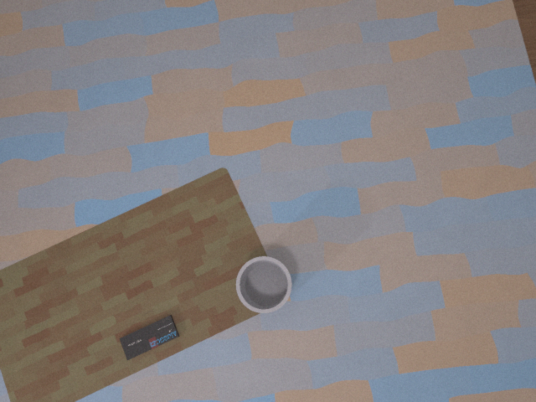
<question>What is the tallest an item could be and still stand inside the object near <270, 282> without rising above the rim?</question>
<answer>50 mm</answer>
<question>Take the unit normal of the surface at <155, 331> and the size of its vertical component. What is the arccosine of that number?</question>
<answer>0°</answer>
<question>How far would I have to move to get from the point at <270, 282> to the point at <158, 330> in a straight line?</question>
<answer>167 mm</answer>
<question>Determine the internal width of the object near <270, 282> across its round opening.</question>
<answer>62 mm</answer>
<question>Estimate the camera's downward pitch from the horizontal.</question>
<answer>78°</answer>
